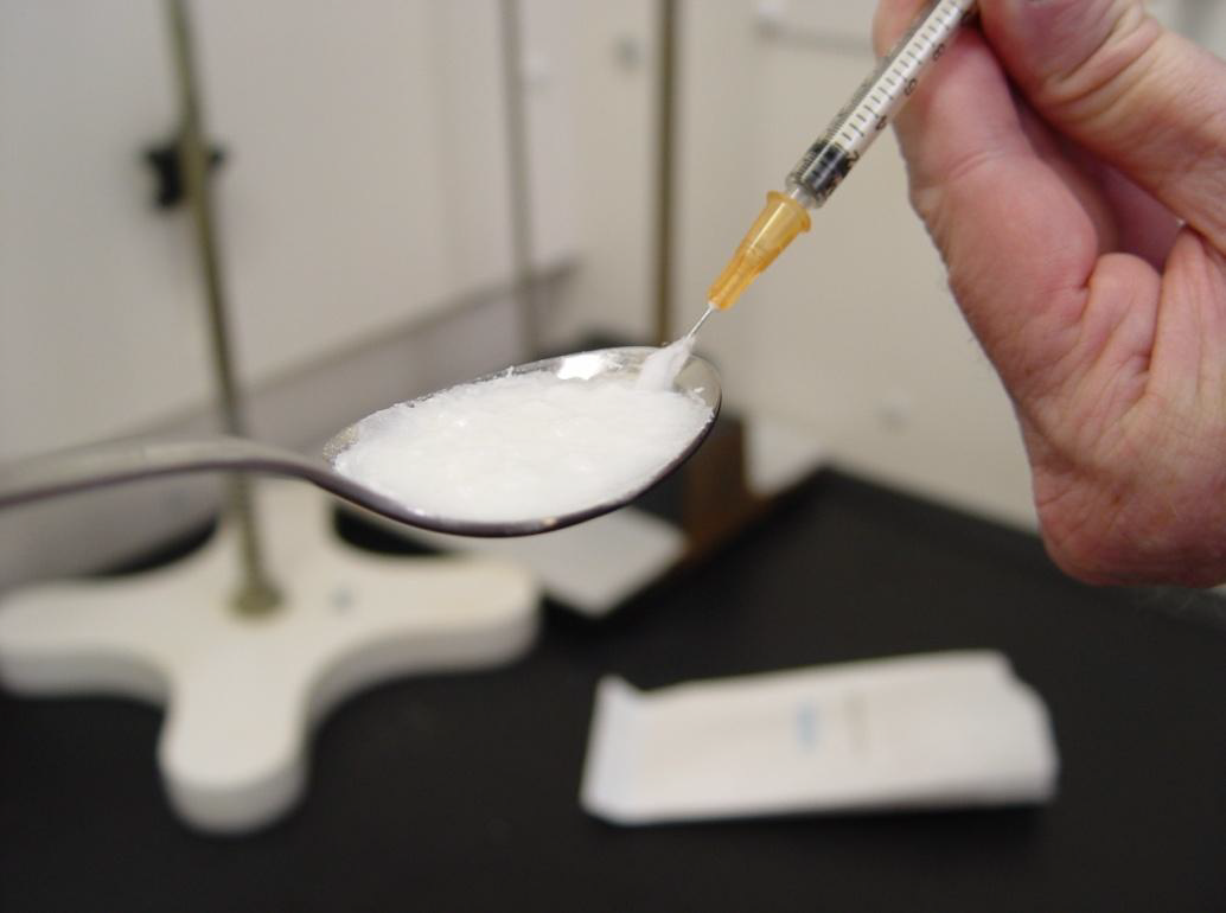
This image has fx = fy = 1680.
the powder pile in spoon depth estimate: 9.2 inches
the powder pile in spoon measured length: 2.0 inches
